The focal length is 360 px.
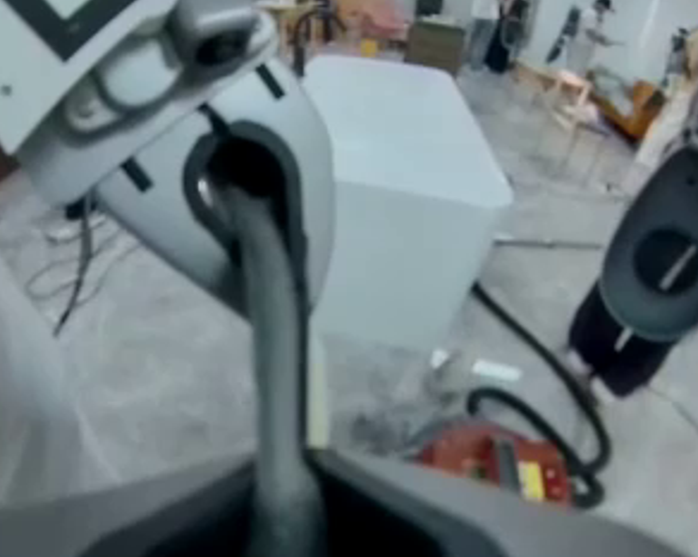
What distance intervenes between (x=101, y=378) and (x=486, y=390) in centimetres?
116.2

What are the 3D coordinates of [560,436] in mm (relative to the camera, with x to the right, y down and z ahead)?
(642, 467, 973)

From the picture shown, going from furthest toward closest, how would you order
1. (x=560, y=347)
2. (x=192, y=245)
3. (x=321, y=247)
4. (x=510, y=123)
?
(x=510, y=123) → (x=560, y=347) → (x=321, y=247) → (x=192, y=245)

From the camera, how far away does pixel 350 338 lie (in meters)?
1.19

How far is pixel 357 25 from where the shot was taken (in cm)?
561.0

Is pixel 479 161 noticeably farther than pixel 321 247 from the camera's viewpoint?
Yes

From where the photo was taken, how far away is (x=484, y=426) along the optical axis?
0.57 m

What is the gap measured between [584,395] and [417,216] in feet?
2.81

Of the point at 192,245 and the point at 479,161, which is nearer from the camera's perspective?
the point at 192,245

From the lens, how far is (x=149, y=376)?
3.151 ft

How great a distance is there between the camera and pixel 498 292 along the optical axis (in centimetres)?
145.8

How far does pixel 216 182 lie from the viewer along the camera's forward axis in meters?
0.15

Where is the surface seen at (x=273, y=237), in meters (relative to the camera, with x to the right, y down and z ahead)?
(-0.030, -0.017, 0.142)

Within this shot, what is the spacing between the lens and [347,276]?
1011 millimetres

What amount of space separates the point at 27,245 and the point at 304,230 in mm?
1832

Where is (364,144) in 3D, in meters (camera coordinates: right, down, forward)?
(0.048, -0.368, 0.960)

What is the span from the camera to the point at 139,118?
102mm

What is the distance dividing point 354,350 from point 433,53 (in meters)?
2.82

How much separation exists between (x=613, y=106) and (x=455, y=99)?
156.28 inches

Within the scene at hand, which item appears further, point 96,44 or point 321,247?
point 321,247

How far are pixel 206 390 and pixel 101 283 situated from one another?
0.65m

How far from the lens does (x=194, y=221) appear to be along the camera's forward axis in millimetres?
120

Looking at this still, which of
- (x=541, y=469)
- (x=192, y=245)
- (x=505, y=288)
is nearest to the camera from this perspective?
(x=192, y=245)
